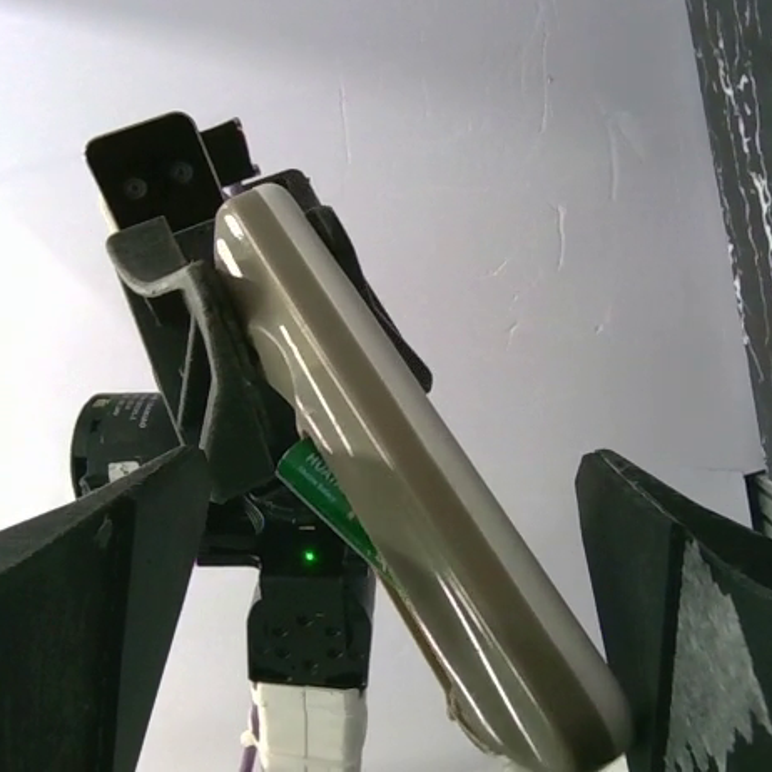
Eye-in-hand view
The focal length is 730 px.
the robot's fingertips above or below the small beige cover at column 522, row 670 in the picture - above
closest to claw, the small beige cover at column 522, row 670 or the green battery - the green battery
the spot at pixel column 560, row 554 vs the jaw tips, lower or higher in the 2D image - lower
